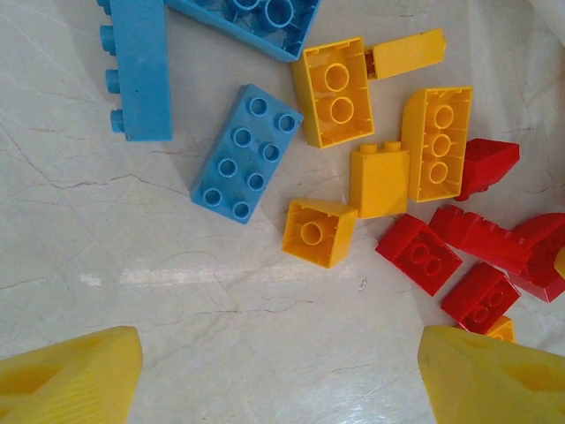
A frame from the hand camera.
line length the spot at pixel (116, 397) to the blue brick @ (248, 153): 117 millimeters
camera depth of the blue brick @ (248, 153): 169 millimeters
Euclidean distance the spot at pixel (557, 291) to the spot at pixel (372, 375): 150 millimeters
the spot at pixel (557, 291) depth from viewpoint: 253 millimeters
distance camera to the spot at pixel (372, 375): 270 millimeters
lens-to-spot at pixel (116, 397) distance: 80 millimeters
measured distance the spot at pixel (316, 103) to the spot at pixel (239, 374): 180 millimeters
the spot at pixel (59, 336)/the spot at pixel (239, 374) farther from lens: the spot at pixel (239, 374)
